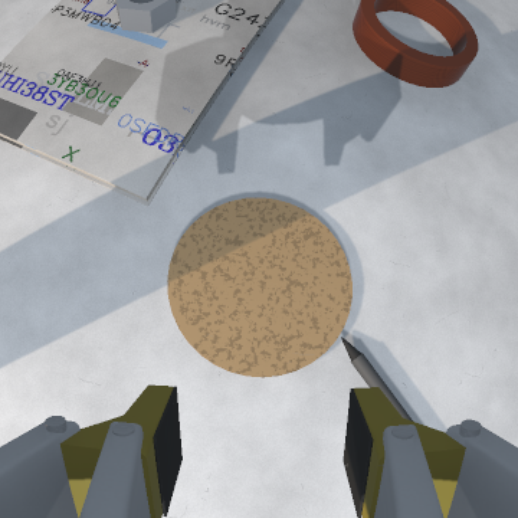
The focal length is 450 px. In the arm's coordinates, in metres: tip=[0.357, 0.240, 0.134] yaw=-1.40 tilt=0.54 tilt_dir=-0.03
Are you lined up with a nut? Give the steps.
Nut: pixel (146, 15)
Spot straight below the gripper: (237, 419)
Gap right in the picture ≈ -0.069 m
Gap up in the picture ≈ 0.238 m
Picture right, in the arm's axes = (cos(yaw), sin(yaw)) = (cos(-1.40), sin(-1.40)) = (0.170, -0.985)
Picture up, in the arm's axes = (-sin(yaw), cos(yaw)) = (0.985, 0.170)
Move = gap right × picture right + gap up × picture up = -0.069 × (0.170, -0.985) + 0.238 × (0.985, 0.170) = (0.223, 0.108) m
New position = tip + move = (0.357, 0.240) + (0.223, 0.108) = (0.580, 0.348) m
Length of the move = √(0.223² + 0.108²) = 0.248 m
Lined up (within 0.02 m)? 0.248 ≥ 0.02, so no
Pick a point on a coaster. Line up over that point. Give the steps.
Coaster: pixel (259, 287)
Spot straight below the gripper: (237, 419)
Gap right in the picture ≈ 0.010 m
Gap up in the picture ≈ 0.067 m
Picture right, in the arm's axes = (cos(yaw), sin(yaw)) = (cos(-1.40), sin(-1.40)) = (0.170, -0.985)
Picture up, in the arm's axes = (-sin(yaw), cos(yaw)) = (0.985, 0.170)
Move = gap right × picture right + gap up × picture up = 0.010 × (0.170, -0.985) + 0.067 × (0.985, 0.170) = (0.068, 0.002) m
New position = tip + move = (0.357, 0.240) + (0.068, 0.002) = (0.425, 0.242) m
Length of the move = √(0.068² + 0.002²) = 0.068 m
Lined up already (within 0.02 m)? 0.068 ≥ 0.02, so no
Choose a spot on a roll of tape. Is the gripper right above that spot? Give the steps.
Roll of tape: pixel (409, 59)
Spot straight below the gripper: (237, 419)
Gap right in the picture ≈ 0.110 m
Gap up in the picture ≈ 0.225 m
Picture right, in the arm's axes = (cos(yaw), sin(yaw)) = (cos(-1.40), sin(-1.40)) = (0.170, -0.985)
Picture up, in the arm's axes = (-sin(yaw), cos(yaw)) = (0.985, 0.170)
Move = gap right × picture right + gap up × picture up = 0.110 × (0.170, -0.985) + 0.225 × (0.985, 0.170) = (0.240, -0.070) m
New position = tip + move = (0.357, 0.240) + (0.240, -0.070) = (0.597, 0.170) m
Length of the move = √(0.240² + (-0.070)²) = 0.250 m
Lined up (within 0.02 m)? 0.250 ≥ 0.02, so no
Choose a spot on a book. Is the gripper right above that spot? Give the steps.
Book: pixel (115, 88)
Spot straight below the gripper: (237, 419)
Gap right in the picture ≈ -0.080 m
Gap up in the picture ≈ 0.186 m
Picture right, in the arm's axes = (cos(yaw), sin(yaw)) = (cos(-1.40), sin(-1.40)) = (0.170, -0.985)
Picture up, in the arm's axes = (-sin(yaw), cos(yaw)) = (0.985, 0.170)
Move = gap right × picture right + gap up × picture up = -0.080 × (0.170, -0.985) + 0.186 × (0.985, 0.170) = (0.170, 0.110) m
New position = tip + move = (0.357, 0.240) + (0.170, 0.110) = (0.527, 0.350) m
Length of the move = √(0.170² + 0.110²) = 0.202 m
Lined up (within 0.02 m)? 0.202 ≥ 0.02, so no
